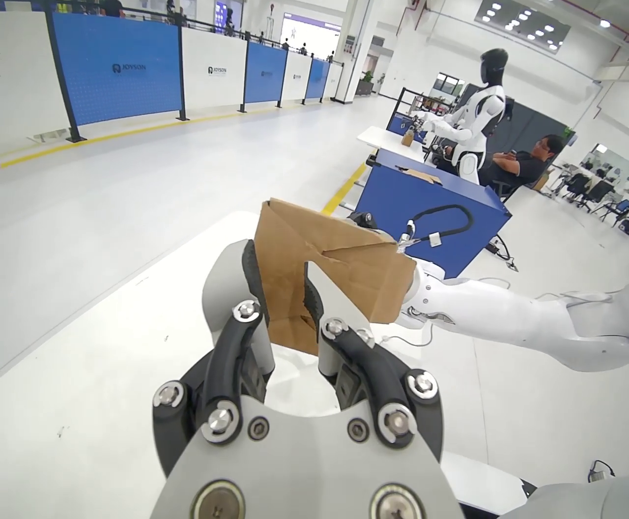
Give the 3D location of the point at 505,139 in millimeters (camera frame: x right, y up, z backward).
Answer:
(4024, 2554, -4472)

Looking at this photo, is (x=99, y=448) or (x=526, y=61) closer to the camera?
(x=99, y=448)

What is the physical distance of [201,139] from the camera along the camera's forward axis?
2.782 meters

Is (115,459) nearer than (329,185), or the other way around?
(115,459)

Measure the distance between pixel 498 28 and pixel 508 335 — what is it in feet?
28.403

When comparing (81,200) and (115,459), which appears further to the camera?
(81,200)

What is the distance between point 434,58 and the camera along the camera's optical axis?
588.6 centimetres

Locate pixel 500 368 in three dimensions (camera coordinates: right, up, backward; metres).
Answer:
(1.234, -0.650, -1.418)

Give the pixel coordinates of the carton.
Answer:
(339, 265)

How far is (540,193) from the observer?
208.08 inches

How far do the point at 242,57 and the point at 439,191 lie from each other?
164.94 inches

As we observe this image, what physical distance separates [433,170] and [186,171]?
6.819 feet

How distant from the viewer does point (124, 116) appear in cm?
246.1

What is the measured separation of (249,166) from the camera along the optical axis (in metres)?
2.578

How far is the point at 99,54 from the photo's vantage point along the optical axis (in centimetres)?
195.6

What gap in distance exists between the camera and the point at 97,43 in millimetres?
1900

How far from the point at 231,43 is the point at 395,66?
5.279m

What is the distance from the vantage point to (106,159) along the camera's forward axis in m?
2.009
